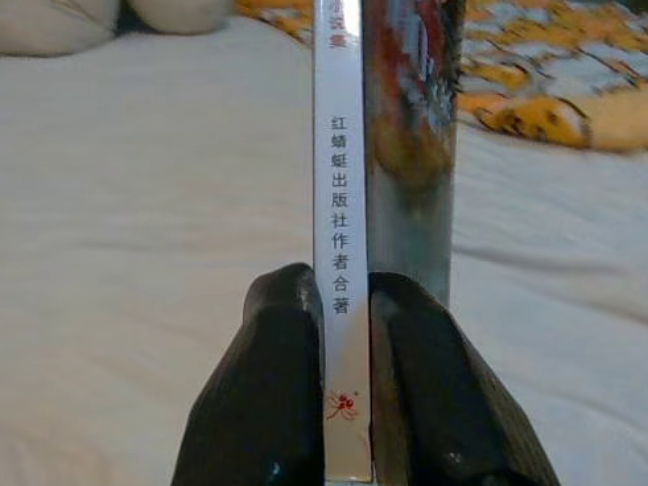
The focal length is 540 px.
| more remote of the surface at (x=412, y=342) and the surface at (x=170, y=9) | The surface at (x=170, y=9). |
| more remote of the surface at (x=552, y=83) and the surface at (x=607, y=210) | The surface at (x=552, y=83). |
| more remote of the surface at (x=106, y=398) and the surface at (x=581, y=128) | The surface at (x=581, y=128). |
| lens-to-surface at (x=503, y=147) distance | 0.632 meters. |
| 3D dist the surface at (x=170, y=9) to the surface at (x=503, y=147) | 0.718 meters. |
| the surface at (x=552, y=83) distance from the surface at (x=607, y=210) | 0.342 meters. |
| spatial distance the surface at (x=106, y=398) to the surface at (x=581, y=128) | 0.566 meters. |
